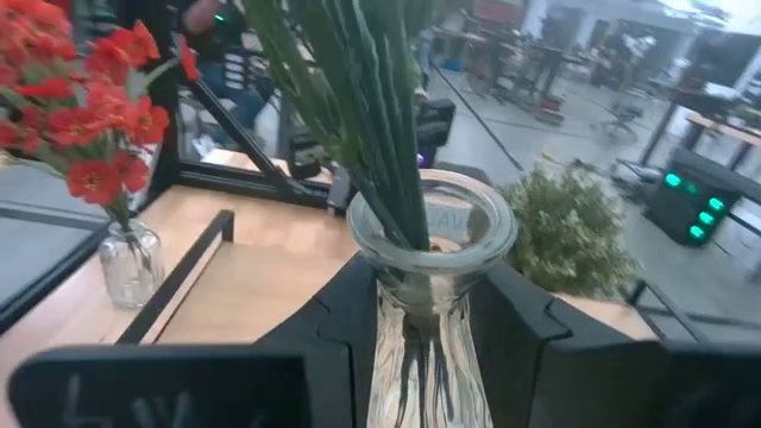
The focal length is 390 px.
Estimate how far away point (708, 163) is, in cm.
304.5
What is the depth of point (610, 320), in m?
0.355
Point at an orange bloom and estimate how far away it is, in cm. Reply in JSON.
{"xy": [93, 182], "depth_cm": 30.0}
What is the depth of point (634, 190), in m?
3.479
